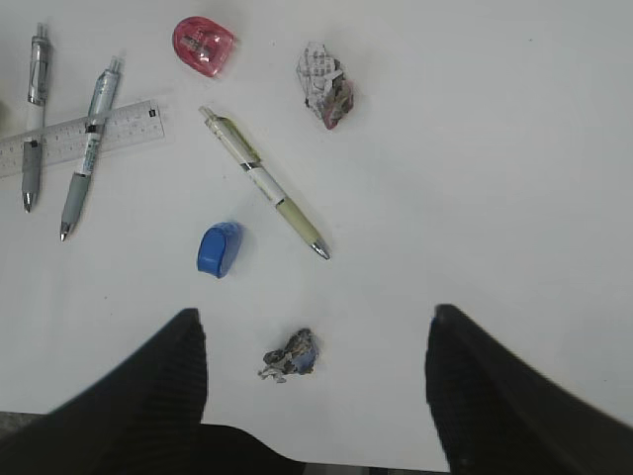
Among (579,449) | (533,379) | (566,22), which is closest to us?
(579,449)

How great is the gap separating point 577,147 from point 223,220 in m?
0.258

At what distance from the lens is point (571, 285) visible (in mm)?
338

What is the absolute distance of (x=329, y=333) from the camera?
364 mm

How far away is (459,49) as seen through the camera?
345 mm

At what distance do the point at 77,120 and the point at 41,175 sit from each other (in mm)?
57

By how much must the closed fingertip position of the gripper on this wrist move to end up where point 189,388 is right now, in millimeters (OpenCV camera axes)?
(-26, 11, -17)

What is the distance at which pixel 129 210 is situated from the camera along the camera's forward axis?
385 mm

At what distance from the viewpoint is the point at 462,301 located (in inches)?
13.73

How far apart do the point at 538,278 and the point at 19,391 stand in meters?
0.420

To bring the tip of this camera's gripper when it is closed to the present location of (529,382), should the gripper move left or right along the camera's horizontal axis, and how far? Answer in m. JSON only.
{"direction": "right", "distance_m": 0.037}

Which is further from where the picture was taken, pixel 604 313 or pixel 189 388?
pixel 604 313

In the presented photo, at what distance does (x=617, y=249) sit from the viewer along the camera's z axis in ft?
1.091

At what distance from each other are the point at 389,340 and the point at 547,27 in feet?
0.806

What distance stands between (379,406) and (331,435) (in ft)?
0.141

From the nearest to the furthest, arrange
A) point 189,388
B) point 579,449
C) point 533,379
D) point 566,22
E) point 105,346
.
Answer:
1. point 579,449
2. point 533,379
3. point 189,388
4. point 566,22
5. point 105,346

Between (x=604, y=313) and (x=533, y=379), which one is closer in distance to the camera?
(x=533, y=379)

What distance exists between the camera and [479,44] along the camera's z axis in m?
0.343

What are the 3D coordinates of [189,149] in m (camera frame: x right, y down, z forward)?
(-0.100, -0.053, 0.376)

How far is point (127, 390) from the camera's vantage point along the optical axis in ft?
0.267

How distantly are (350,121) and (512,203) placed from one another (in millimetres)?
129

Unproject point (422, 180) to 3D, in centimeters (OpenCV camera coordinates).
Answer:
(7.6, -2.8, 35.1)

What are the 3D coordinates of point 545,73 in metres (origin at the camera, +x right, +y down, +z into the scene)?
(0.156, -0.100, 0.337)

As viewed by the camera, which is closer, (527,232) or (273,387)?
(527,232)

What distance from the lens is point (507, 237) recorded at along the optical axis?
0.343 metres

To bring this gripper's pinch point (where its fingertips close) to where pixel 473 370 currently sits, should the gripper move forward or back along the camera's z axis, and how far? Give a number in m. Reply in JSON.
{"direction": "back", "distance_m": 0.031}

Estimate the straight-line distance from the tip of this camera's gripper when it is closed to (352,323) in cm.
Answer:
24.7
